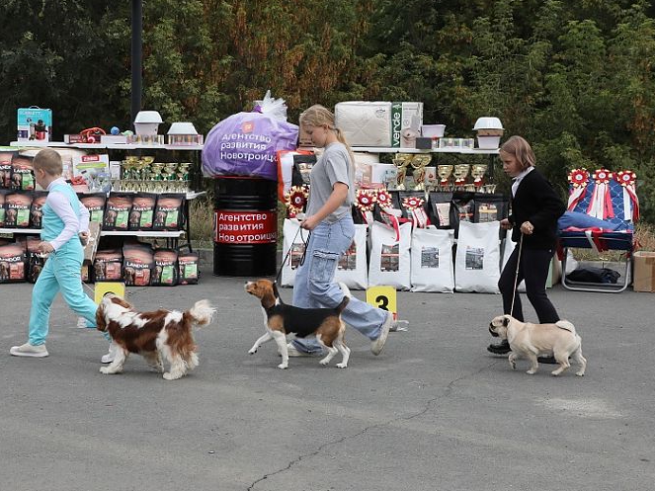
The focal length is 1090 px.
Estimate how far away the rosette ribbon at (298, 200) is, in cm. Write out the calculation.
Edge pixels: (296, 185), (296, 217)
Physical span ≈ 36.0 cm
Span in pixels = 217 - 185 = 32 px
Depth = focal length × physical span / span in pixels = 1090 × 36.0 / 32 = 1226.2 cm
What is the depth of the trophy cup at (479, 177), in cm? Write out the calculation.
Edge pixels: (480, 163), (477, 191)
Physical span ≈ 32.9 cm
Span in pixels = √((480 - 477)² + (191 - 163)²) = 28 px
Depth = focal length × physical span / span in pixels = 1090 × 32.9 / 28 = 1280.8 cm
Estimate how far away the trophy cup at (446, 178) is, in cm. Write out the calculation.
Edge pixels: (445, 164), (444, 189)
Physical span ≈ 30.4 cm
Span in pixels = √((445 - 444)² + (189 - 164)²) = 25 px
Depth = focal length × physical span / span in pixels = 1090 × 30.4 / 25 = 1325.4 cm
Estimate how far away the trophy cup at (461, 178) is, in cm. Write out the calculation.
Edge pixels: (462, 163), (460, 189)
Physical span ≈ 30.9 cm
Span in pixels = √((462 - 460)² + (189 - 163)²) = 26 px
Depth = focal length × physical span / span in pixels = 1090 × 30.9 / 26 = 1295.4 cm
